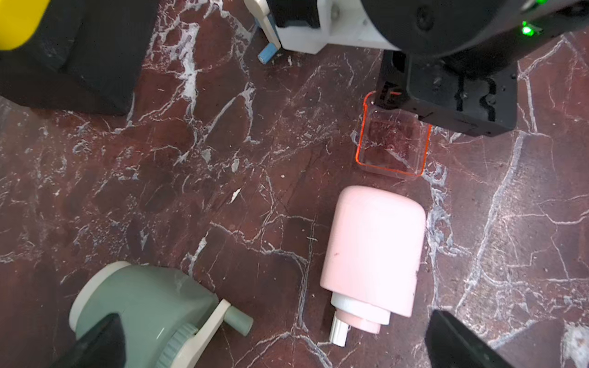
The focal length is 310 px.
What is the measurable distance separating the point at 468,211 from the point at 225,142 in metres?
0.222

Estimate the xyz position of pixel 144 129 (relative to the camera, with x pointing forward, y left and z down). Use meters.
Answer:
(0.314, 0.159, -0.054)

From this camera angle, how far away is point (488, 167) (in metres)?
0.274

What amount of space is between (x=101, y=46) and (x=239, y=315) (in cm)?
24.6

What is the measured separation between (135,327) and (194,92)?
216mm

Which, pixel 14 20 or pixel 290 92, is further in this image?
pixel 290 92

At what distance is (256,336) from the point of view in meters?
0.261

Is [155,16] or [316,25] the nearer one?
[316,25]

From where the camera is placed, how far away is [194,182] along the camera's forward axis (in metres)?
0.295

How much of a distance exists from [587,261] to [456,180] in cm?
10.1

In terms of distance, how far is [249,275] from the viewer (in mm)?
272

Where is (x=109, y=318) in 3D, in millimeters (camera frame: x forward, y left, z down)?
(91, 54, 36)

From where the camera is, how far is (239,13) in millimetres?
338

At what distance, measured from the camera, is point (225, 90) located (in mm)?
316

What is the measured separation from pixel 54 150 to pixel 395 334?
37.0 cm

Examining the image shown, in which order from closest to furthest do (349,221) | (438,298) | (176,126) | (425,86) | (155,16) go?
(425,86), (349,221), (438,298), (176,126), (155,16)

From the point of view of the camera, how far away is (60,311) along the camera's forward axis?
0.917 feet

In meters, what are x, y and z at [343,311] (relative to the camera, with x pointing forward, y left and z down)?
(0.195, -0.029, 0.070)

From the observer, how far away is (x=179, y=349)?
196 mm

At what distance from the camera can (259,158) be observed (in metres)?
0.295

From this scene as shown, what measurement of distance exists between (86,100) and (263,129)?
17.6cm

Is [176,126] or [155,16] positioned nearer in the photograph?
[176,126]

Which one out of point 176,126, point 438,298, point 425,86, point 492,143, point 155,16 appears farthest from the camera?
point 155,16
